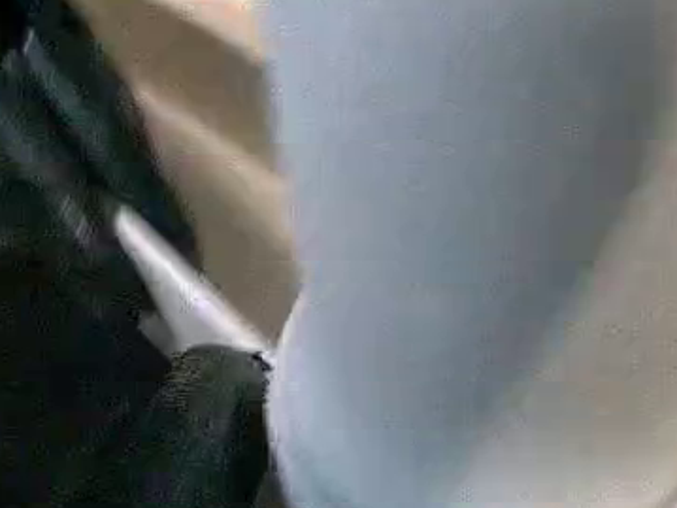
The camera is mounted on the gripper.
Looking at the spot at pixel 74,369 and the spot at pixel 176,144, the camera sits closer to the spot at pixel 74,369.
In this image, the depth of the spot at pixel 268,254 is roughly 20.9 cm.
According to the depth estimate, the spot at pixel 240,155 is 23.6 cm from the camera.
